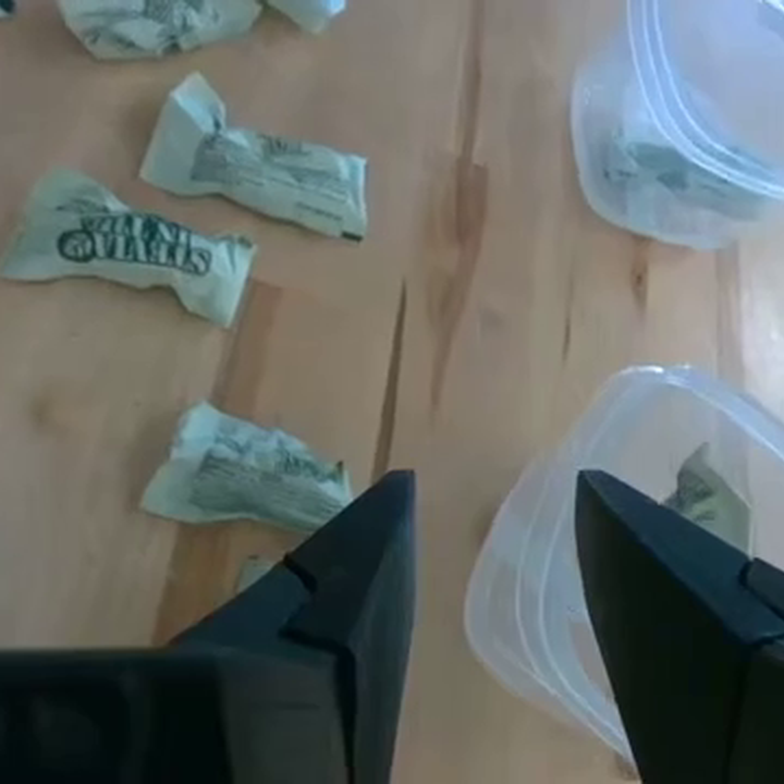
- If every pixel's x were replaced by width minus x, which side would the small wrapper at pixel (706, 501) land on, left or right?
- Left
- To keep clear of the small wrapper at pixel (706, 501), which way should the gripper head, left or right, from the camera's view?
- Left
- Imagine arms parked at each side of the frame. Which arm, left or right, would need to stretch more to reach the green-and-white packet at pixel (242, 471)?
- Right
